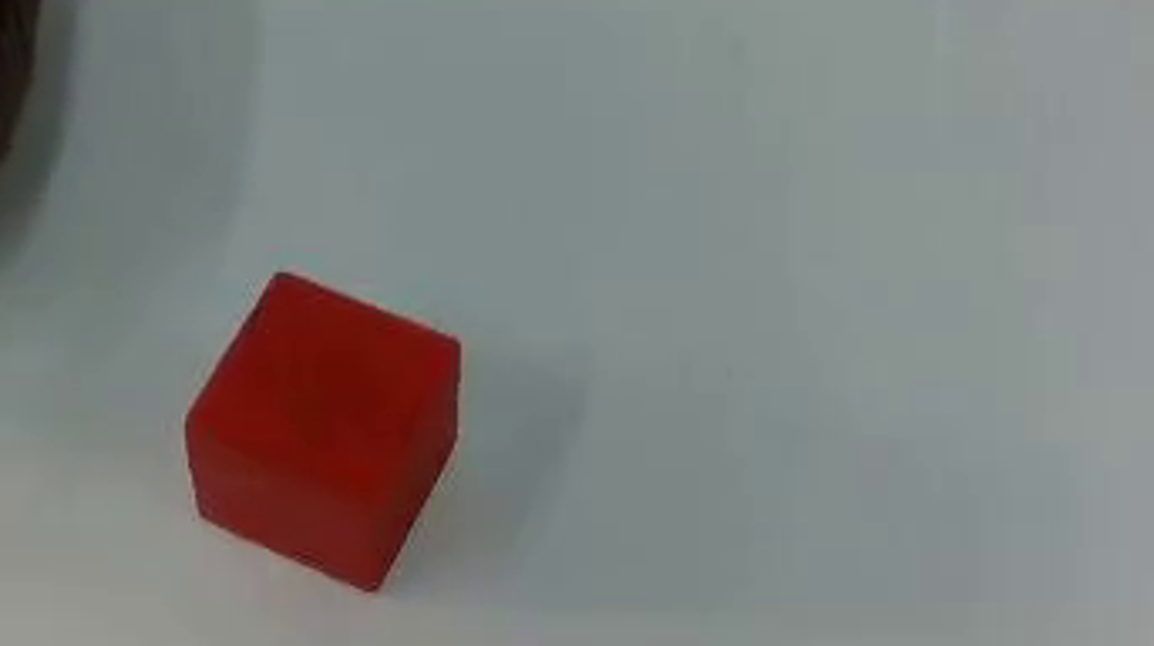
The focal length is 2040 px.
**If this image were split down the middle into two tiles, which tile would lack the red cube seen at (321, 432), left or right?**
right

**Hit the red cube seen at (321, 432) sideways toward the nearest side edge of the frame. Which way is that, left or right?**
left

